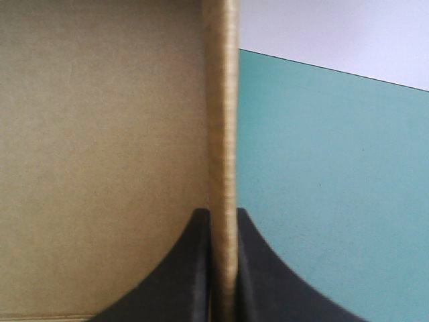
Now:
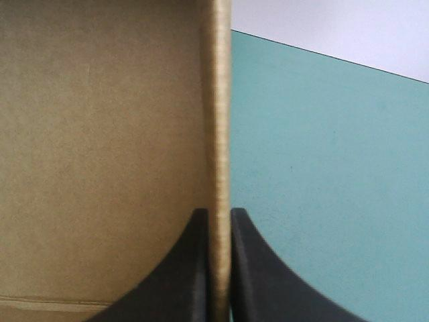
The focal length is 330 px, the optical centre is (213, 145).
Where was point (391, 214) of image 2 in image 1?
[424, 231]
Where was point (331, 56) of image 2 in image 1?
[355, 74]
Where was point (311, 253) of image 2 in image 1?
[341, 271]
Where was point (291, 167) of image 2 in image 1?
[319, 184]
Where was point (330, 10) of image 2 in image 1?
[353, 30]
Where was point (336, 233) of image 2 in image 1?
[367, 251]
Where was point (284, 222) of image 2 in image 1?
[313, 239]
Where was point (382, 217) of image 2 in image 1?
[415, 234]
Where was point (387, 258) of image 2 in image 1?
[421, 277]
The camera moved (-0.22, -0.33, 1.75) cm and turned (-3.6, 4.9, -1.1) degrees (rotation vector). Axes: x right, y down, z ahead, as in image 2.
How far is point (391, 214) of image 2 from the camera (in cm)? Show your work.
Same point in image 1: (424, 231)
Lens distortion: small
With the camera's turn undone = (424, 231) rotated by (3.6, -4.9, 1.1) degrees = (382, 209)
Shift in x = 382 − 391 = -9 px, too small to triangulate
Depth by eye ≈ 42.9 cm
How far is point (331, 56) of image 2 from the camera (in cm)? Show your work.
Same point in image 1: (355, 74)
Lens distortion: small
With the camera's turn undone = (355, 74) rotated by (3.6, -4.9, 1.1) degrees = (326, 57)
Shift in x = 326 − 331 = -5 px, too small to triangulate
Depth by eye ≈ 54.3 cm
